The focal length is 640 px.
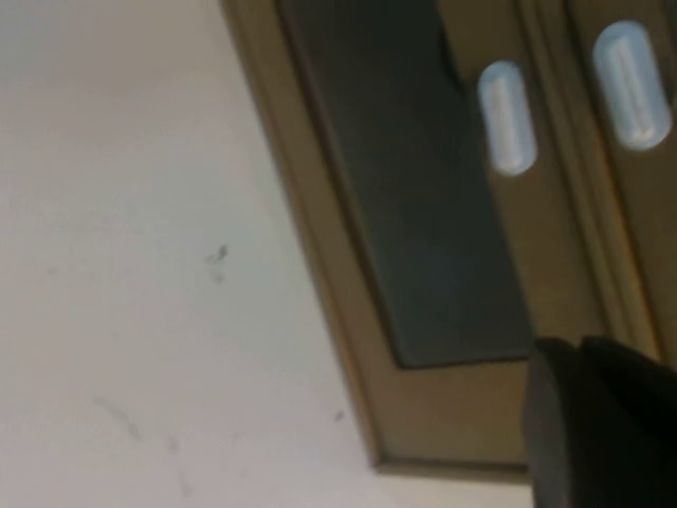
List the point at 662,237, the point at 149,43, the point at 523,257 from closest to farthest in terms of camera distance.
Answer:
the point at 662,237, the point at 523,257, the point at 149,43

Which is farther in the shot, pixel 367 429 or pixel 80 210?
pixel 367 429

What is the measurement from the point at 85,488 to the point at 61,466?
0.47 inches

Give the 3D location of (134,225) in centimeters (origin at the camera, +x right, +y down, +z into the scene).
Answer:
(-7.9, -1.4, 26.1)

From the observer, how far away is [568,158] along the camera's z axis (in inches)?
8.79

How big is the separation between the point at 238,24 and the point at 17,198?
0.14m

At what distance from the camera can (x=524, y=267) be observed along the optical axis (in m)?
0.24

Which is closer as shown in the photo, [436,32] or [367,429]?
[436,32]

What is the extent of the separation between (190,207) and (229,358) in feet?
0.22

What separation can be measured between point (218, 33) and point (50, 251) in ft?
0.46

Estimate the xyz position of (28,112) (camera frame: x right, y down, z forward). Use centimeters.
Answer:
(-11.3, -5.6, 24.1)

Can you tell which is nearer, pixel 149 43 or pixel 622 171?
pixel 622 171

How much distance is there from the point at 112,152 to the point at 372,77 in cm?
11.2

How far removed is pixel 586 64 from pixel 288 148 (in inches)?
5.77

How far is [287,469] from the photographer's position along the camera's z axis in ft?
0.95

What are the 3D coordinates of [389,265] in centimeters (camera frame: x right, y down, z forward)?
(2.8, 0.2, 29.3)

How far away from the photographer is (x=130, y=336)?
25.1cm

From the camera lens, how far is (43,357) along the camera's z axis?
0.744ft

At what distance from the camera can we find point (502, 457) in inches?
10.87

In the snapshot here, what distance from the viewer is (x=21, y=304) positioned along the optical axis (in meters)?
0.23

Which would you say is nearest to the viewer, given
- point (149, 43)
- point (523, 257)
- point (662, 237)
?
point (662, 237)

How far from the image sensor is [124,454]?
0.24 metres

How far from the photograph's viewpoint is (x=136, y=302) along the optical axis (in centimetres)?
25.5
